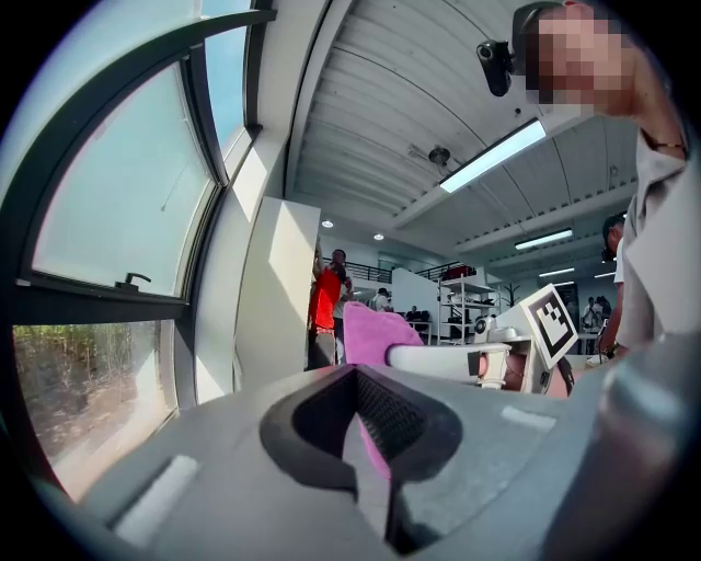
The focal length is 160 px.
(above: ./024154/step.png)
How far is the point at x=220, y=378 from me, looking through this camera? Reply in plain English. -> The depth at the point at x=220, y=378 is 71cm.
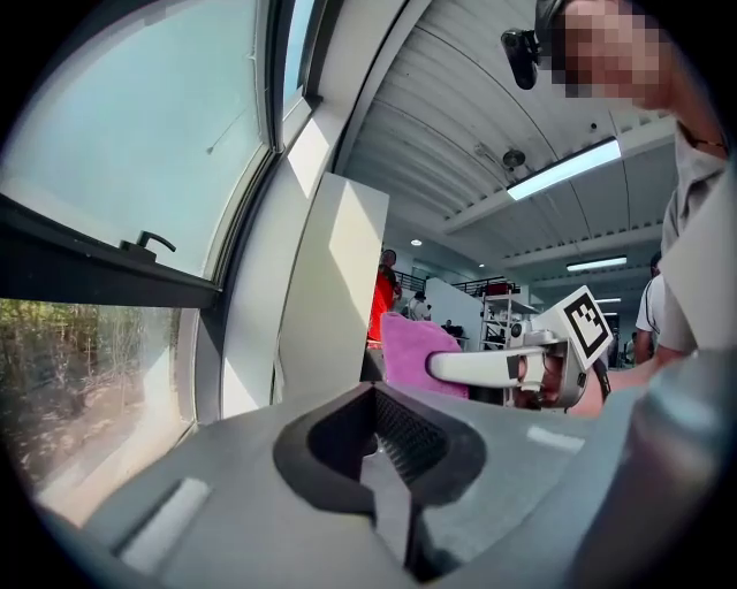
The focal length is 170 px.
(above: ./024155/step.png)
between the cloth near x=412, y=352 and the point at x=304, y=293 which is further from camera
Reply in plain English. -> Between the cloth near x=412, y=352 and the point at x=304, y=293, the more distant from the lens is the point at x=304, y=293.
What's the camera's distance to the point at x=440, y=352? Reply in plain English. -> The distance from the camera to the point at x=440, y=352 is 16cm.
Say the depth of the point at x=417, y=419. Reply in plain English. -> Measured from the camera, the point at x=417, y=419 is 7cm away.
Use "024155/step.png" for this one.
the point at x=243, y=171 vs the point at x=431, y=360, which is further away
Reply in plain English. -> Of the point at x=243, y=171 and the point at x=431, y=360, the more remote from the camera is the point at x=243, y=171.
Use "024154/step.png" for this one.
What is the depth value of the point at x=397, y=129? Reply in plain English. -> The distance between the camera and the point at x=397, y=129 comes out to 131cm.
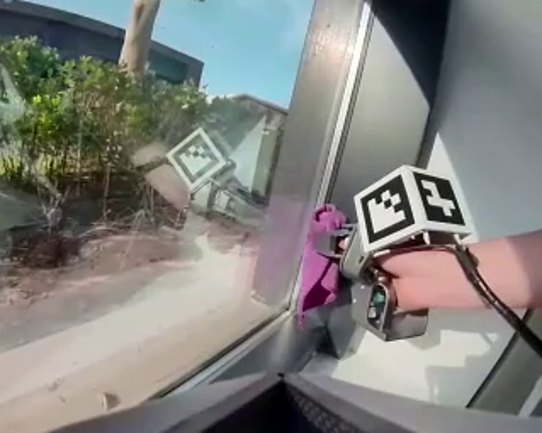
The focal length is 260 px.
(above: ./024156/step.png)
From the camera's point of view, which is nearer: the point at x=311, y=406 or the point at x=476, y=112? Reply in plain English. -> In the depth comparison of the point at x=311, y=406 and the point at x=476, y=112, the closer one is the point at x=311, y=406.
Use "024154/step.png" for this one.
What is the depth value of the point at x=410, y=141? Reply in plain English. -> From the lens, the point at x=410, y=141 is about 143cm away.
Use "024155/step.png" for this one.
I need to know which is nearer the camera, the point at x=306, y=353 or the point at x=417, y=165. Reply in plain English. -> Comparing the point at x=306, y=353 with the point at x=417, y=165, the nearer to the camera is the point at x=306, y=353.
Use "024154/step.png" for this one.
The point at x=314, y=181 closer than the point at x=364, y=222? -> Yes.
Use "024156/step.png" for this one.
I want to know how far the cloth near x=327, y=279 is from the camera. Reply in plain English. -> The cloth near x=327, y=279 sits 34cm from the camera.
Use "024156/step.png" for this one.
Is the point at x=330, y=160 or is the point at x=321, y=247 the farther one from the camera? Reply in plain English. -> Comparing how far the point at x=330, y=160 and the point at x=321, y=247 are from the camera, the farther is the point at x=330, y=160.
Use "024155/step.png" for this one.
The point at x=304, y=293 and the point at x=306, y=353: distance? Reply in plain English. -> The direct distance between the point at x=304, y=293 and the point at x=306, y=353 works out to 28cm.
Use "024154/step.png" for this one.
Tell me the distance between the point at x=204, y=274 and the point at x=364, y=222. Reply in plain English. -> The point at x=204, y=274 and the point at x=364, y=222 are 241cm apart.
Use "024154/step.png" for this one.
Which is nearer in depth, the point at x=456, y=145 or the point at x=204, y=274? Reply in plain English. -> Of the point at x=456, y=145 and the point at x=204, y=274, the shallower in depth is the point at x=204, y=274.
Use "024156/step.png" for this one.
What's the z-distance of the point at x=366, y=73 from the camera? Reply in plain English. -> Looking through the camera, the point at x=366, y=73 is about 35cm away.
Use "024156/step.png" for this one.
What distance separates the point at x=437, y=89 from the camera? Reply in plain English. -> The range from the camera to the point at x=437, y=89 is 32cm.
